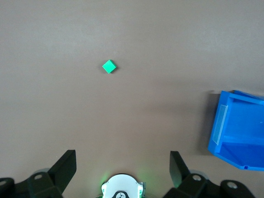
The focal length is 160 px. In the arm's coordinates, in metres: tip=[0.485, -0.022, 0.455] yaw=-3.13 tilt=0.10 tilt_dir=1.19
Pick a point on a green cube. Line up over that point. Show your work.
Green cube: at (109, 66)
Spot straight below the gripper: (135, 95)
Error right in the image ~ -0.086 m
Error up in the image ~ 0.108 m
Image right, in the arm's axes = (cos(yaw), sin(yaw)) = (cos(-3.13), sin(-3.13)) = (-1.000, -0.012)
Image up, in the arm's axes = (-sin(yaw), cos(yaw)) = (0.012, -1.000)
Move = error right * image right + error up * image up = -0.086 * (-1.000, -0.012) + 0.108 * (0.012, -1.000) = (0.087, -0.107) m
Goal = tip + move = (0.485, -0.022) + (0.087, -0.107) = (0.572, -0.129) m
Length of the move = sqrt(0.087**2 + (-0.107)**2) = 0.138 m
Lined up to begin with (within 0.02 m)? 0.138 >= 0.02, so no
